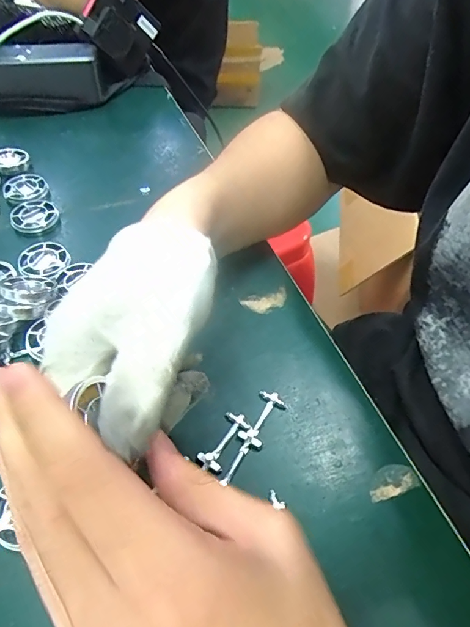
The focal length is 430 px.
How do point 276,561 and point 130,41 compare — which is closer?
point 276,561

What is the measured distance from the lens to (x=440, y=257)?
11.45 inches

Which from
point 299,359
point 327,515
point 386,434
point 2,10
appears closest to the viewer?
point 327,515

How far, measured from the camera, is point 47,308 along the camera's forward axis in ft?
0.948

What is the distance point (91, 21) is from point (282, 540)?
568mm

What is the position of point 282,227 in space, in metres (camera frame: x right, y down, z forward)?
(0.037, -0.068, 0.353)

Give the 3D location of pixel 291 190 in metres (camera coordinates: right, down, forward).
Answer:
(0.043, -0.095, 0.346)

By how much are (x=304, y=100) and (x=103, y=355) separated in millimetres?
278

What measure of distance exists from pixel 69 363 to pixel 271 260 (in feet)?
0.698

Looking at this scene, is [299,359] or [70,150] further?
[70,150]

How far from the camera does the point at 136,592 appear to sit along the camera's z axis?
0.098 m

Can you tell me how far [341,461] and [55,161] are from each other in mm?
387

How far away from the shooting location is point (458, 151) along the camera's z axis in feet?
0.883

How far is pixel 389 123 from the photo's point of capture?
31.9cm

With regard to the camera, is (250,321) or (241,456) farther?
(250,321)

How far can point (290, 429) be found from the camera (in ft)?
0.868

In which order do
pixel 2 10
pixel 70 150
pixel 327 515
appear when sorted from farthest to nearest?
pixel 2 10
pixel 70 150
pixel 327 515

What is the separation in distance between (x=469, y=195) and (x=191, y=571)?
0.243 m

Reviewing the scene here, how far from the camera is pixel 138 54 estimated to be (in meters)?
0.536

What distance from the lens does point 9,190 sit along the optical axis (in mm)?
387

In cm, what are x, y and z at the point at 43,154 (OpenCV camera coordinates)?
(-19.6, -16.2, 43.5)

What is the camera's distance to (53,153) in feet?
1.436

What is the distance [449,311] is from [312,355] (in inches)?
4.27
